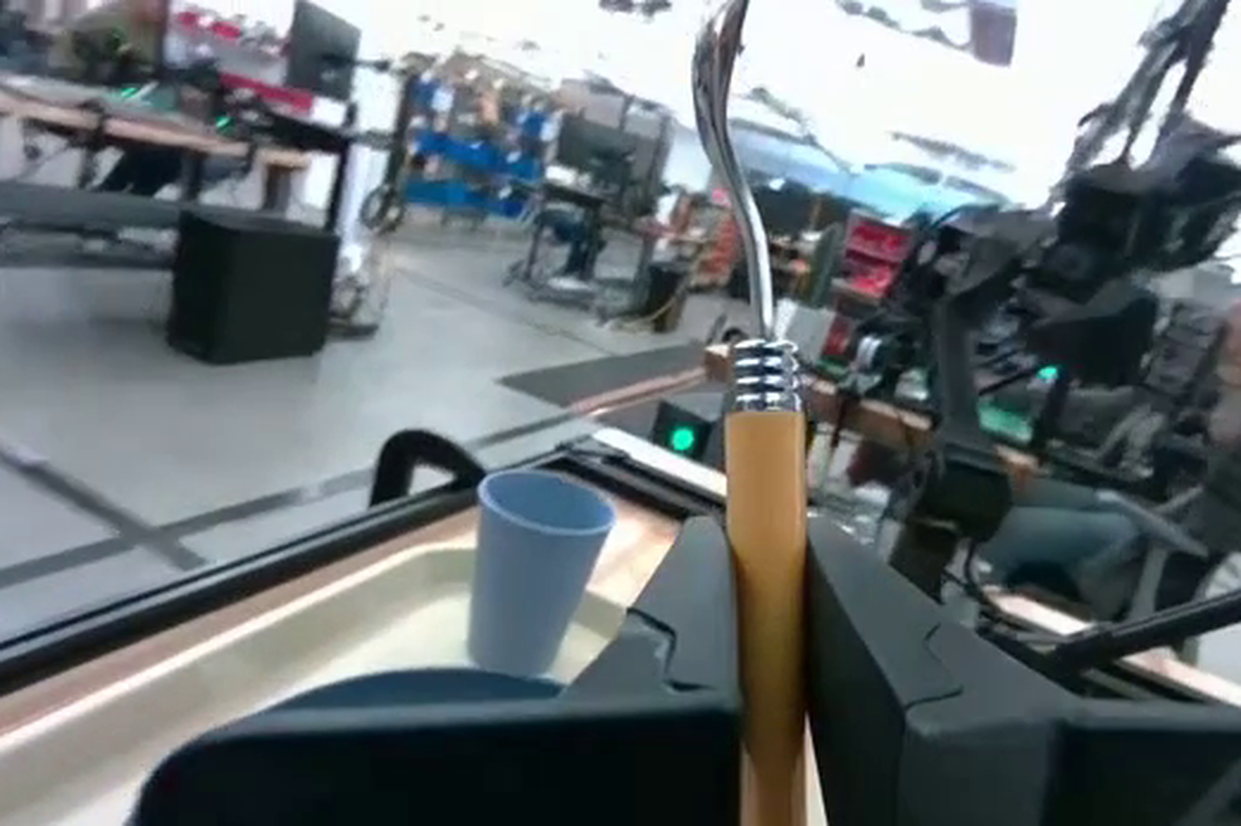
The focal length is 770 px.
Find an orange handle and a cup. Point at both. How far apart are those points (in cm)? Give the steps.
Orange handle: at (768, 434), depth ≈ 9.9 cm
Cup: at (513, 631), depth ≈ 44.7 cm
Offset across the image ≈ 17.2 cm
Depth offset = 44.7 − 9.9 = 34.8 cm
Distance = √(offset across the image² + depth offset²) = √(17.2² + 34.8²) = 38.8 cm
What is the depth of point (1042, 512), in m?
0.663
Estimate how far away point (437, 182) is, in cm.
552.9
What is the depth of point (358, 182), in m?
4.028
